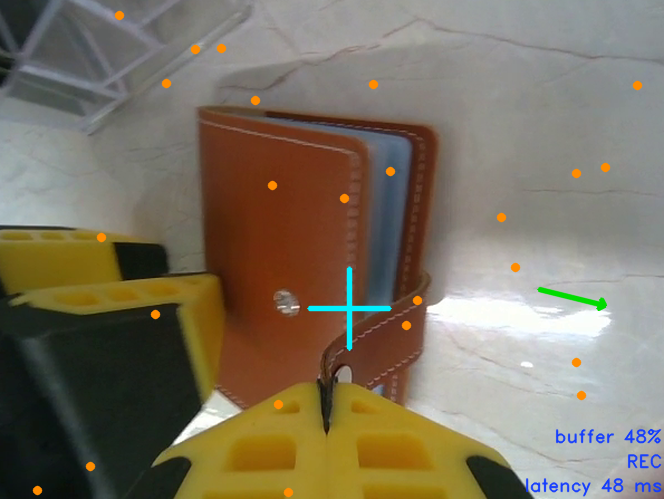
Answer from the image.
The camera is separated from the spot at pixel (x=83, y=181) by 0.190 meters.
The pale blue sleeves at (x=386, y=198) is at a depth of 0.119 meters.
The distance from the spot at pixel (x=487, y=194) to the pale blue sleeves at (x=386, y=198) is 0.030 meters.
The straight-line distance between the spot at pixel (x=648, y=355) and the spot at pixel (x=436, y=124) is 0.087 meters.
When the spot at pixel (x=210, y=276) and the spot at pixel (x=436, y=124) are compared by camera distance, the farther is the spot at pixel (x=210, y=276).
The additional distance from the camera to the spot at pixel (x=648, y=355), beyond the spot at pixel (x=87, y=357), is 0.023 meters.
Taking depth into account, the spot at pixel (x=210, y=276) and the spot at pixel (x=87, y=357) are 0.055 meters apart.
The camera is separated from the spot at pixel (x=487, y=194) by 0.126 meters.
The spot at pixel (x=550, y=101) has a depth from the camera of 0.113 meters.
